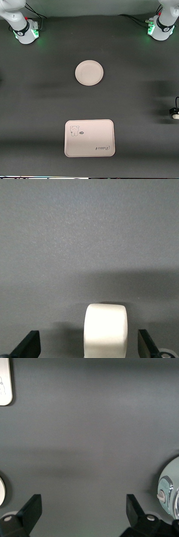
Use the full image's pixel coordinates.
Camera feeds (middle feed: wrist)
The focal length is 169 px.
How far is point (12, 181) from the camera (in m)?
0.163
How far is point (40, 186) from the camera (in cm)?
16.2
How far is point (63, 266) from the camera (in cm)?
16.9
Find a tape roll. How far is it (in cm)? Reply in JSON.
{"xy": [105, 343], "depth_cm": 13.7}
